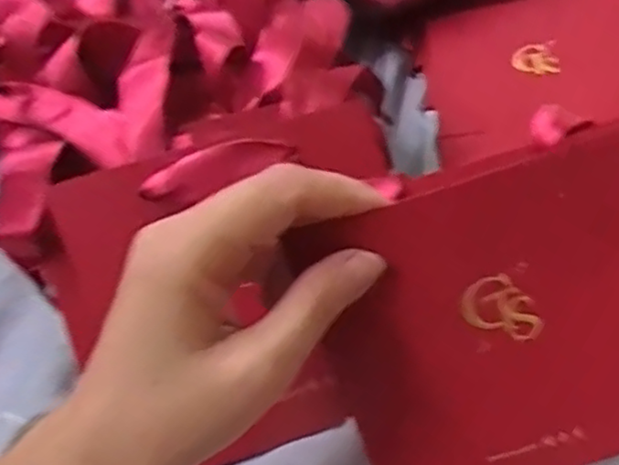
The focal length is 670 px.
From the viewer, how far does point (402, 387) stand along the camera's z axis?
0.252 m

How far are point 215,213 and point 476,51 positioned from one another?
303 mm

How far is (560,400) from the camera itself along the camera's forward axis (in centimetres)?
25.2

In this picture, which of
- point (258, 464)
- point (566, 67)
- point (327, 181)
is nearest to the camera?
point (327, 181)

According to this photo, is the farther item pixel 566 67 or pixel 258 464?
pixel 566 67

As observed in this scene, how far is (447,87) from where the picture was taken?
17.98 inches

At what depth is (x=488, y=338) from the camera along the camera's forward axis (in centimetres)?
24.4

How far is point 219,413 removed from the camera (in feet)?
0.692

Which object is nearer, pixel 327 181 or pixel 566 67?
pixel 327 181

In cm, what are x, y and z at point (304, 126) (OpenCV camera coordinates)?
(0.1, -4.6, 31.7)

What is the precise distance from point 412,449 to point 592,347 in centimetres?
8.5

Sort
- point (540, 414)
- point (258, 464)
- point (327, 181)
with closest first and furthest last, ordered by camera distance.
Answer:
point (327, 181)
point (540, 414)
point (258, 464)

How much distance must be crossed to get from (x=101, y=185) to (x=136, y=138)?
2.9 cm

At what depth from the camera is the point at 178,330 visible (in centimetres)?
21.1

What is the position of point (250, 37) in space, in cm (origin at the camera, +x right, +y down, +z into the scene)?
(-2.5, -9.8, 37.7)

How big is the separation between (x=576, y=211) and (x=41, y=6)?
0.291 metres

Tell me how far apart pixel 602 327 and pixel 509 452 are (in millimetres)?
67

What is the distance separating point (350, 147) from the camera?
0.335m

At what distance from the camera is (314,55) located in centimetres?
33.3

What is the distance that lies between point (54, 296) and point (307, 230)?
0.542ft

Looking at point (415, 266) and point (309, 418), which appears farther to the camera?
point (309, 418)

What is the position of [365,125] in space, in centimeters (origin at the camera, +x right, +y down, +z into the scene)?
(3.0, -5.2, 34.1)

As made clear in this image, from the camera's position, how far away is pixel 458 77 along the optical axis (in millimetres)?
455
